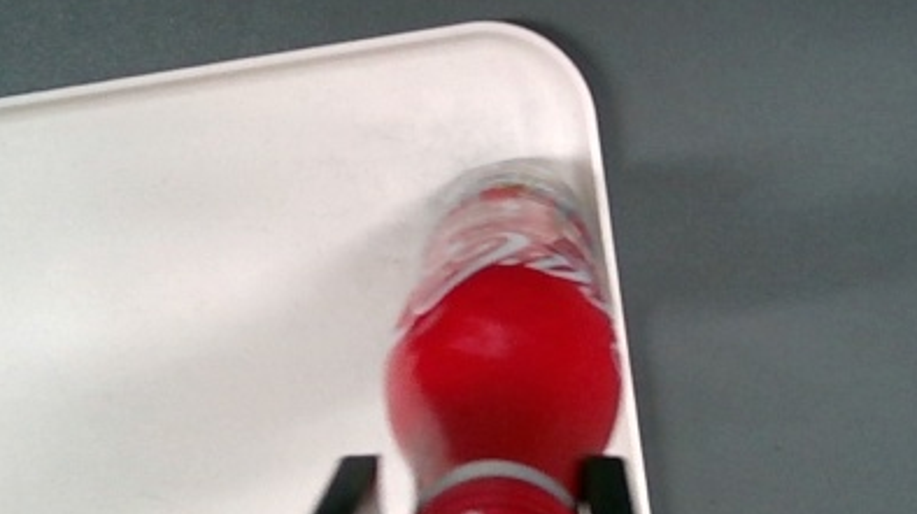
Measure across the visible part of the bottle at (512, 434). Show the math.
True size ≈ 4.0 cm
Edge pixels: (396, 434), (608, 434)
Size in the image = 608 − 396 = 212 px
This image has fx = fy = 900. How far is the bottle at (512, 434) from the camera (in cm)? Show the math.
Distance = focal length × true size / size in the image = 900 × 4.0 / 212 = 17.0 cm
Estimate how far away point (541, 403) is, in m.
0.16
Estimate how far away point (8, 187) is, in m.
0.29
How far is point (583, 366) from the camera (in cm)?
17.5
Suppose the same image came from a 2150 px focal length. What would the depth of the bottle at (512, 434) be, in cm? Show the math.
Distance = focal length × true size / size in the image = 2150 × 4.0 / 212 = 40.6 cm
